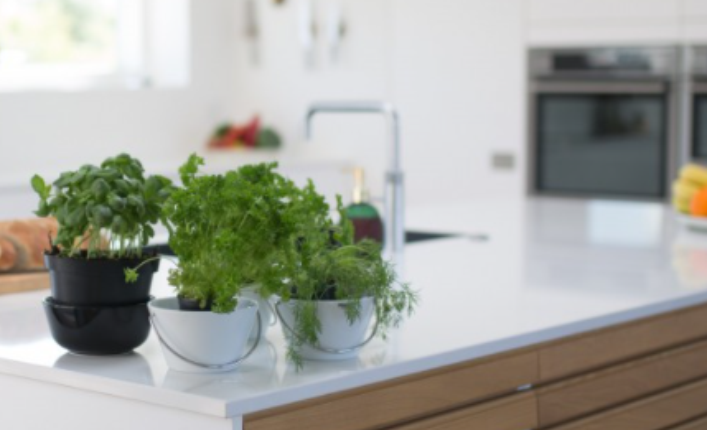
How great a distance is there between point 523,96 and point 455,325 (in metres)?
3.24

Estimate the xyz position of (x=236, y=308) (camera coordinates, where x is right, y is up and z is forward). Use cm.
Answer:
(-14, -11, 181)

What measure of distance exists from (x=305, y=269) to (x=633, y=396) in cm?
80

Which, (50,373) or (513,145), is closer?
(50,373)

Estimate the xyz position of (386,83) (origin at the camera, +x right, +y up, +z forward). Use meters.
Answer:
(0.12, 0.51, 5.74)

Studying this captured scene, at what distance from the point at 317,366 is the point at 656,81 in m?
3.36

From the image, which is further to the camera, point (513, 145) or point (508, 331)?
point (513, 145)

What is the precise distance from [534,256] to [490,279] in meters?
0.35

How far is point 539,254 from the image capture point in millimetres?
3026

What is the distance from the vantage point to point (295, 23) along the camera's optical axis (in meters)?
6.02

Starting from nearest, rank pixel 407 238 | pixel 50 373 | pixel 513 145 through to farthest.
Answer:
1. pixel 50 373
2. pixel 407 238
3. pixel 513 145

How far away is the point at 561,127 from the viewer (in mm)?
5278

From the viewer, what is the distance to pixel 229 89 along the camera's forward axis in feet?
20.5

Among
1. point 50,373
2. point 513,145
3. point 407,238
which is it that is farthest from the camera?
point 513,145

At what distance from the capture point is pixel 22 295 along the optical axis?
8.02ft

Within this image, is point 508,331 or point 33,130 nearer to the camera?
point 508,331

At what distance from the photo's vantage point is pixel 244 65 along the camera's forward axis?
6.23 meters

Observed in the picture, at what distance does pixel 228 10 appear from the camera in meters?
6.18

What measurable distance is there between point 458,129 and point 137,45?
1.47m

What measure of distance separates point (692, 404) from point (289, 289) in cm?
103

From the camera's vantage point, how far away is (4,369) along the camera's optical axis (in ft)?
6.27

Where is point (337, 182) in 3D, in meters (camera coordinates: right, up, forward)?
(-0.07, 0.13, 5.72)

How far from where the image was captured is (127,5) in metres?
6.11
